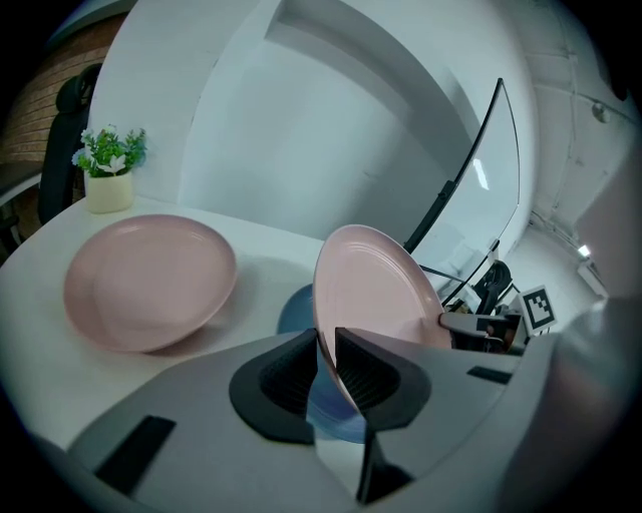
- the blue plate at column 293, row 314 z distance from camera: 7.8 inches
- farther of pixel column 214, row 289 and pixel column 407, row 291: pixel column 407, row 291
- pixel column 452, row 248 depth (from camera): 23.8 inches
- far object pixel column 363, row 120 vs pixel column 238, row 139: pixel column 363, row 120
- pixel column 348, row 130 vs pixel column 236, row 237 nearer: pixel column 236, row 237
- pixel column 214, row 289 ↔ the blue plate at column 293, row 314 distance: 4.6 inches
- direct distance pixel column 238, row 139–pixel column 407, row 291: 24.5 inches
